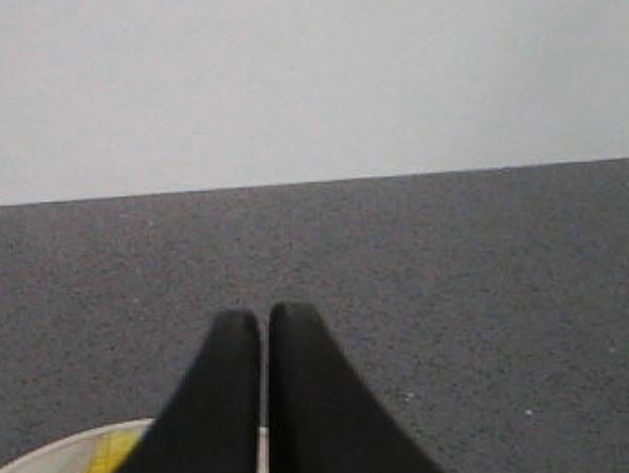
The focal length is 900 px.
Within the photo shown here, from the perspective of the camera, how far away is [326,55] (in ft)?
2.200

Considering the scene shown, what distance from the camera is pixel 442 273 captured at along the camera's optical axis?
578 millimetres

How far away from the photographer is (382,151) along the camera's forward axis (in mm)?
717

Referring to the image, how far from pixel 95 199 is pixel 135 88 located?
9.1cm

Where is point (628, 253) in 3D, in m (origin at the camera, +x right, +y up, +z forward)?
(0.202, -0.010, 0.605)

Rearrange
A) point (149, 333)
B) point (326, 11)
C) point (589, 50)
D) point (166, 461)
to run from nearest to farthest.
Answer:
point (166, 461), point (149, 333), point (326, 11), point (589, 50)

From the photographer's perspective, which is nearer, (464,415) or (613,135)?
(464,415)

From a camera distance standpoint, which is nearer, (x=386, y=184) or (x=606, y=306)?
(x=606, y=306)

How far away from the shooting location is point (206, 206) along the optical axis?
0.661 m

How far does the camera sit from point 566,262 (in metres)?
0.592

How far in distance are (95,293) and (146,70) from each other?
186 millimetres

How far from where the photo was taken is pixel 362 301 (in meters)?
0.549

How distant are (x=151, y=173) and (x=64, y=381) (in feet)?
0.805

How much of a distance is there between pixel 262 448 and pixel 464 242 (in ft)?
1.338

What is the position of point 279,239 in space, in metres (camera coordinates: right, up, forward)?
(-0.025, -0.002, 0.618)

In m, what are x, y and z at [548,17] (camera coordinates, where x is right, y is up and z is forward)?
(0.179, 0.168, 0.691)

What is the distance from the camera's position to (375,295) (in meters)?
0.553

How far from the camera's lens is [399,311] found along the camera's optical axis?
1.768 ft

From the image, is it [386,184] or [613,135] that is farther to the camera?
[613,135]

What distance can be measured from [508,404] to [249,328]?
37.7 cm

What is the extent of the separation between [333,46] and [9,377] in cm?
33.8

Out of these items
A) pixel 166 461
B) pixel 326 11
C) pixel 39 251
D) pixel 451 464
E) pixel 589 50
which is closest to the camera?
pixel 166 461

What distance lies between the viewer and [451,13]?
2.212 feet
